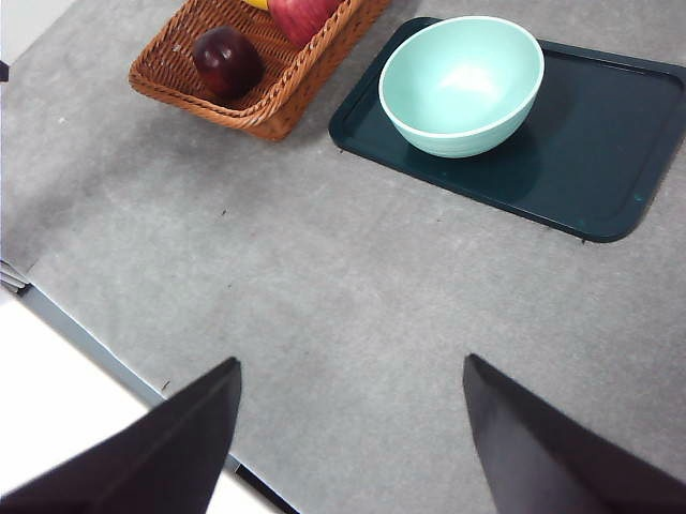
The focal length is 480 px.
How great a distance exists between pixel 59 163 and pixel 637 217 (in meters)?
0.577

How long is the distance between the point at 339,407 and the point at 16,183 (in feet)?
1.570

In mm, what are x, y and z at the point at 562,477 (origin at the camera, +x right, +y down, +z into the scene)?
(33, 35, 76)

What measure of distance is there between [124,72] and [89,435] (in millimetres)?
433

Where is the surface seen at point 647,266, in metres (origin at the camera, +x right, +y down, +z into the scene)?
(0.194, 0.007, 0.318)

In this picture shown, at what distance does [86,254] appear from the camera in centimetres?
47.4

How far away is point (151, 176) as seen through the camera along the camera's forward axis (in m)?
0.498

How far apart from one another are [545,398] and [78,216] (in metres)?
0.467

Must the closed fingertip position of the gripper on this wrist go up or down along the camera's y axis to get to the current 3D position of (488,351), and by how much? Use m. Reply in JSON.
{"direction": "down", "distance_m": 0.035}

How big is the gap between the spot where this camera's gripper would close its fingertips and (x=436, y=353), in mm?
219

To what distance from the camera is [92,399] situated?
0.396 metres

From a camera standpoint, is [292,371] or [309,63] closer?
[292,371]

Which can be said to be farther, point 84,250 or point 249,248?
point 84,250

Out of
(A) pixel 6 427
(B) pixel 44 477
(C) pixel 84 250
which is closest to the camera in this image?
(B) pixel 44 477

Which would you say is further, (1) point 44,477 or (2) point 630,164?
(2) point 630,164

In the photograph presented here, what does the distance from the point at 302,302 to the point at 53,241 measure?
296mm

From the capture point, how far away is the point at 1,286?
0.490m

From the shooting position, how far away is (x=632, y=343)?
0.300 meters

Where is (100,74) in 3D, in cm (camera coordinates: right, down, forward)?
(-31.6, -22.9, 61.2)

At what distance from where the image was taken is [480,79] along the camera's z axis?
0.410 metres

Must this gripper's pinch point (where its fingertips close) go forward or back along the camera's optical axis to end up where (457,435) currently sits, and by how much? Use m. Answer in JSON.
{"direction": "forward", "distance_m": 0.182}

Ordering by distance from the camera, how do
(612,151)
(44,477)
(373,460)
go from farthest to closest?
(612,151), (373,460), (44,477)

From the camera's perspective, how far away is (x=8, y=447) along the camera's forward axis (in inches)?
15.67

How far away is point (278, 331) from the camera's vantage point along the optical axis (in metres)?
0.374

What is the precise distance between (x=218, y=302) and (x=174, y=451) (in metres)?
0.327

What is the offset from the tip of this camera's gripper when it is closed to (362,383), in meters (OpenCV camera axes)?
(0.007, 0.060, 0.213)

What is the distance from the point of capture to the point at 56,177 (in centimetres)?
54.3
